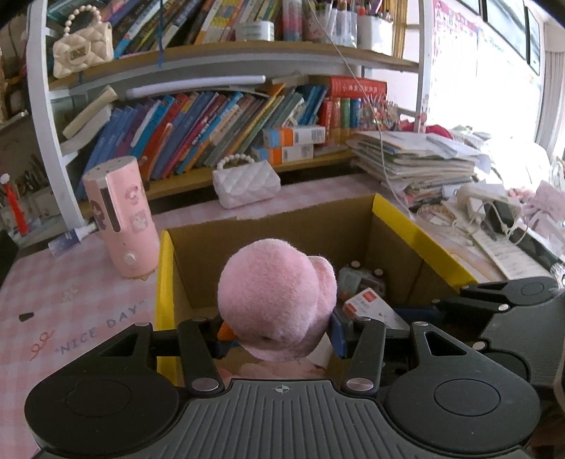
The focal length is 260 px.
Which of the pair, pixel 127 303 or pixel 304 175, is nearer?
pixel 127 303

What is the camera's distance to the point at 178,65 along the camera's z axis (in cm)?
44.3

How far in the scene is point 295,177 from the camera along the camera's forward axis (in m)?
0.636

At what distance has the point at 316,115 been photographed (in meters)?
0.629

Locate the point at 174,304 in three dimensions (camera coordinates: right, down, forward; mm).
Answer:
(-86, 48, 191)

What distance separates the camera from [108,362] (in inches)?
2.38

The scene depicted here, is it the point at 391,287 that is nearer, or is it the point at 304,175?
the point at 391,287

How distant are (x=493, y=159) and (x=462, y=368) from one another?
154.8 centimetres

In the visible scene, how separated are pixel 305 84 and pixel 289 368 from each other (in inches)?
27.24

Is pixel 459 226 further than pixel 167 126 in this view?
No

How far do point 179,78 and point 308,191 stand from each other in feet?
1.340

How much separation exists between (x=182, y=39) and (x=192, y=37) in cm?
2.6

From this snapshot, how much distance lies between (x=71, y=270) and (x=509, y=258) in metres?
0.781

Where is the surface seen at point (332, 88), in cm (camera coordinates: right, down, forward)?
(13.0, -41.7, 61.6)

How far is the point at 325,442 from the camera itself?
41mm

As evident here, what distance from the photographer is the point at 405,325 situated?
0.613ft

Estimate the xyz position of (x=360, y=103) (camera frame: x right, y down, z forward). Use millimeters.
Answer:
(223, -406, 666)

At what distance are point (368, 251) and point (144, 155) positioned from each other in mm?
496

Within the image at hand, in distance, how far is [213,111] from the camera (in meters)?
0.517

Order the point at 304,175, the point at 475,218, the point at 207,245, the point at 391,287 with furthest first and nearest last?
the point at 304,175
the point at 475,218
the point at 391,287
the point at 207,245

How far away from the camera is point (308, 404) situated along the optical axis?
5.3 centimetres

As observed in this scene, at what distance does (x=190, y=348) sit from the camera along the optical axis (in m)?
0.076

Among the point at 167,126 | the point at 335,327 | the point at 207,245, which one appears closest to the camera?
the point at 335,327
